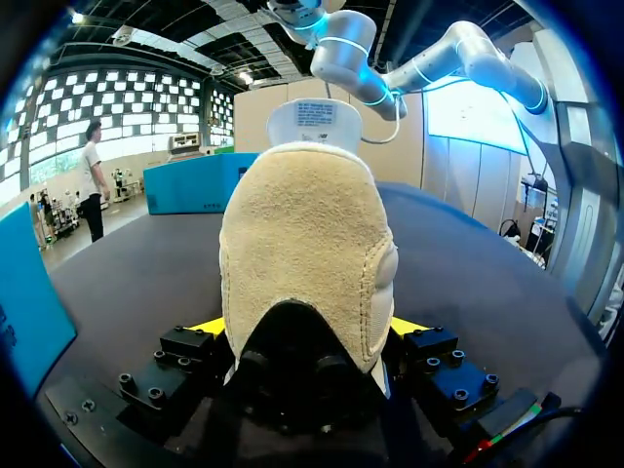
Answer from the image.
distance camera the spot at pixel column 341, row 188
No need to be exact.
roughly 7 centimetres
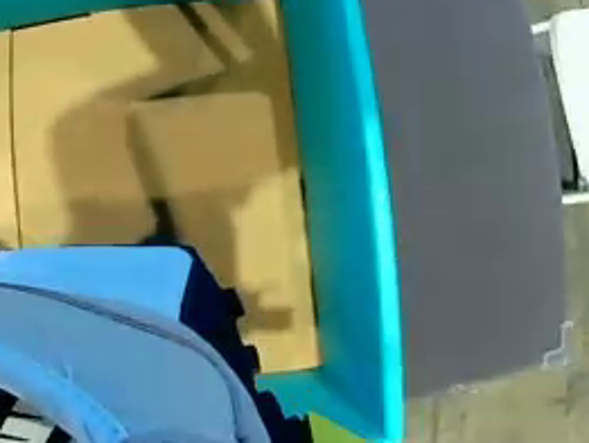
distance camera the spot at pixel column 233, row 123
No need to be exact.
roughly 34 centimetres
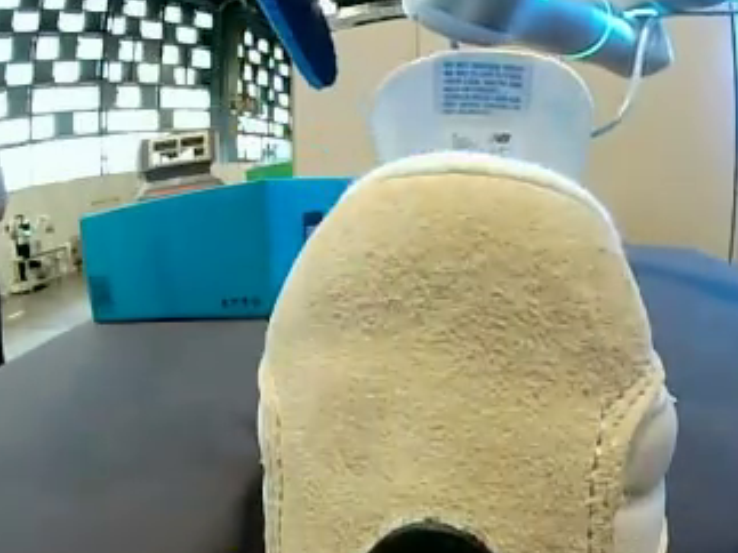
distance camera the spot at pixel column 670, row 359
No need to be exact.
roughly 30 centimetres
